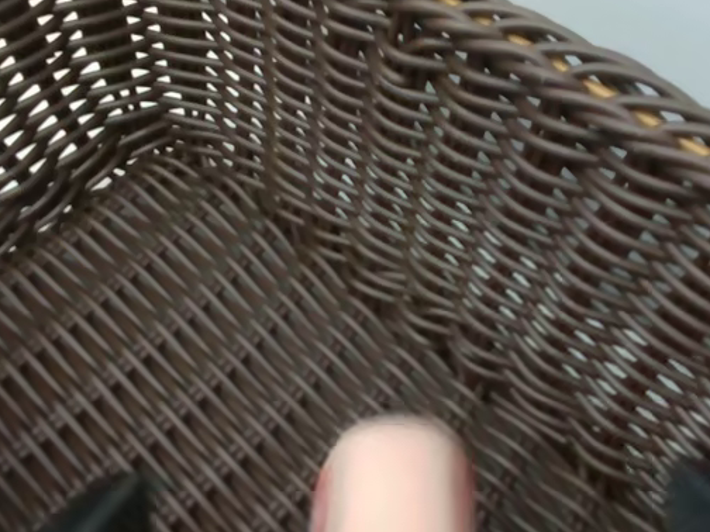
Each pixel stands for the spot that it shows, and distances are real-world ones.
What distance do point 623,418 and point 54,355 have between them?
160 mm

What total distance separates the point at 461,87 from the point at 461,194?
0.096ft

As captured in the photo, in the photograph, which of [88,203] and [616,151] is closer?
[616,151]

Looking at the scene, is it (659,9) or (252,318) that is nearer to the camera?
(252,318)

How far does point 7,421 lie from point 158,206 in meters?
0.080

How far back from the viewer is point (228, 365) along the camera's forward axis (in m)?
0.247

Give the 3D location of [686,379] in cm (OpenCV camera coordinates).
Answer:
(7.6, 2.6, 19.2)

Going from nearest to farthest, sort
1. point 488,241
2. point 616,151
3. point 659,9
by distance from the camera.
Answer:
point 616,151 < point 488,241 < point 659,9

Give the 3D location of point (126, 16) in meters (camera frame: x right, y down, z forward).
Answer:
(-0.067, -0.073, 0.256)

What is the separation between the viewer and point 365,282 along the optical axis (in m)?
0.257

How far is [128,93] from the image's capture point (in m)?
0.271

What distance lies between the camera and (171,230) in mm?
272

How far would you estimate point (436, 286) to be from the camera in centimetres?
23.8

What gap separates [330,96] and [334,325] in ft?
0.222

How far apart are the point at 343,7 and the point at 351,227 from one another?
0.218 ft

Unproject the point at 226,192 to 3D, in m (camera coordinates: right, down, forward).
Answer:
(-0.042, -0.024, 0.280)

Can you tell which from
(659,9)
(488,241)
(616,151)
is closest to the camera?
(616,151)

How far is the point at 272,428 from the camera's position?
0.236 meters

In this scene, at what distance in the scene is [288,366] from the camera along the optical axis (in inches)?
9.70

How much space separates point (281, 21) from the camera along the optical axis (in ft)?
0.752

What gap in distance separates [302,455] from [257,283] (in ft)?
0.187

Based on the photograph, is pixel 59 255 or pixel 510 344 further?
pixel 59 255

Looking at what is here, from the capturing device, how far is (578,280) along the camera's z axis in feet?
0.657
